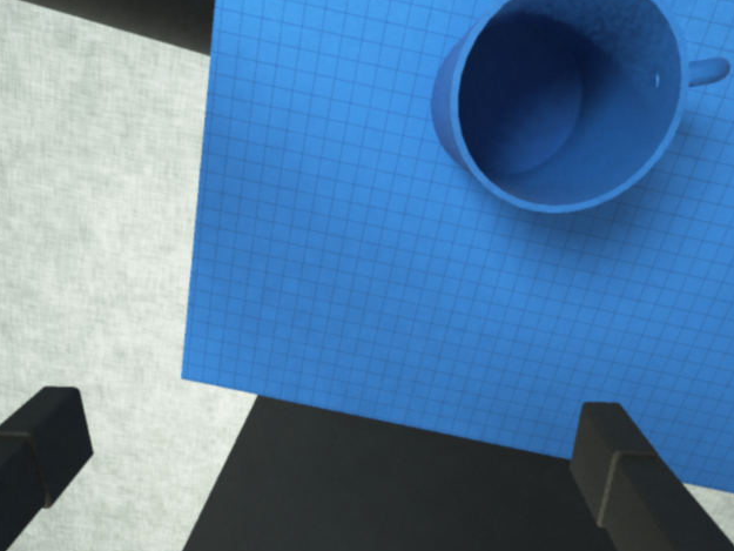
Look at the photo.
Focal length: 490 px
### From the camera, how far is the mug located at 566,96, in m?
0.289

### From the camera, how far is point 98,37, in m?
1.047

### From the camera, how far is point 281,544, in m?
0.562

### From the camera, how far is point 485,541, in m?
0.628

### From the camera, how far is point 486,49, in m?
0.283

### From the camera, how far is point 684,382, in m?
0.347

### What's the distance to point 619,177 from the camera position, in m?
0.207

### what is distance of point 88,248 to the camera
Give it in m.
1.200

